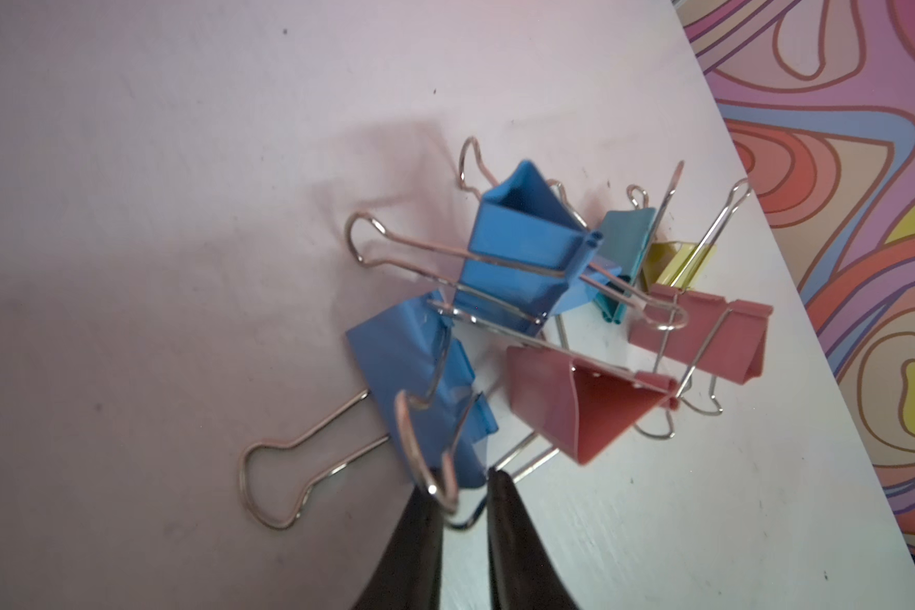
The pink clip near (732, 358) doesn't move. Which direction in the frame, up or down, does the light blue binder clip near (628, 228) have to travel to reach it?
Down.
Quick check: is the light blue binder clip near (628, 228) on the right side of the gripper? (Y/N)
Y.
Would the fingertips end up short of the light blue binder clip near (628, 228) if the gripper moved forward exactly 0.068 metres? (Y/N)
Y.
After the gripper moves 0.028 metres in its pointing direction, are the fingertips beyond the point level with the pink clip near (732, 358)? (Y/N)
N.
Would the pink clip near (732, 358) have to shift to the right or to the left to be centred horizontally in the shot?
Left.
